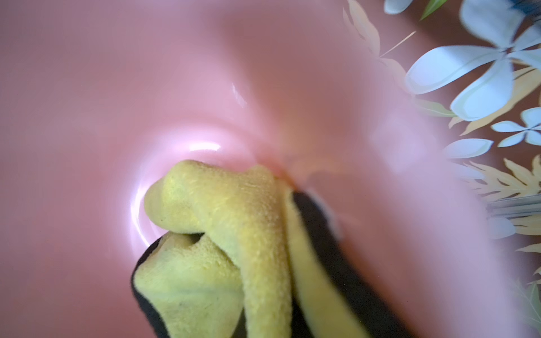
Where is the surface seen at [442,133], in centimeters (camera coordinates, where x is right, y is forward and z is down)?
(42.3, 46.1, -8.0)

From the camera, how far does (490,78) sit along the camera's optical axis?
0.347m

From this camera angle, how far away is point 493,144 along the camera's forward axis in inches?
16.88

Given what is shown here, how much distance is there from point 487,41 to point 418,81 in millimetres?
102

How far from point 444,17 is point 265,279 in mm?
476

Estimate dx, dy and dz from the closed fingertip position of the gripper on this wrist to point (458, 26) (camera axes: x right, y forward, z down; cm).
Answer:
(31.7, 22.1, -27.3)

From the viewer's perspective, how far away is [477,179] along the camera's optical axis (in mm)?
510

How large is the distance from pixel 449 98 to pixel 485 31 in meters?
0.120

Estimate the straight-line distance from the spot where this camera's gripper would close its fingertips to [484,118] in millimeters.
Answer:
567

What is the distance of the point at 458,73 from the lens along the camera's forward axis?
1.193ft

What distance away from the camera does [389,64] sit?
15.85 inches

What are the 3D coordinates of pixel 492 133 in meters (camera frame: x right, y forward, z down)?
(0.487, 0.411, -0.072)

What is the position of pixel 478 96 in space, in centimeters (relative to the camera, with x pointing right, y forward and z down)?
(41.6, 37.6, -13.4)

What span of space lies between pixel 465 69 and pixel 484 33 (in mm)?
58

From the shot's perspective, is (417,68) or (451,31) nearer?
(451,31)

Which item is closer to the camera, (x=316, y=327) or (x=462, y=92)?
(x=316, y=327)

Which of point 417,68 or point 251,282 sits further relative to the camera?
point 417,68

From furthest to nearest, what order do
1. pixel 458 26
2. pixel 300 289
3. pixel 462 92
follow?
pixel 462 92 > pixel 458 26 > pixel 300 289

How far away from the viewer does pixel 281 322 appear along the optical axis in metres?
0.058

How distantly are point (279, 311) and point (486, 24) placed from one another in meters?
0.493

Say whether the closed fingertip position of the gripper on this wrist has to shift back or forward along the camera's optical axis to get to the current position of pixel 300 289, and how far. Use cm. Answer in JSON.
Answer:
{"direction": "back", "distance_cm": 4.0}

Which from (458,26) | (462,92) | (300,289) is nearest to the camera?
(300,289)

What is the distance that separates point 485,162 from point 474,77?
0.765 ft

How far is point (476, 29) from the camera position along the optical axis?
12.21 inches

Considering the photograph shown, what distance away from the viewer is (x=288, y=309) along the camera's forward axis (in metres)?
0.064

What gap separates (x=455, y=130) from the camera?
1.450 ft
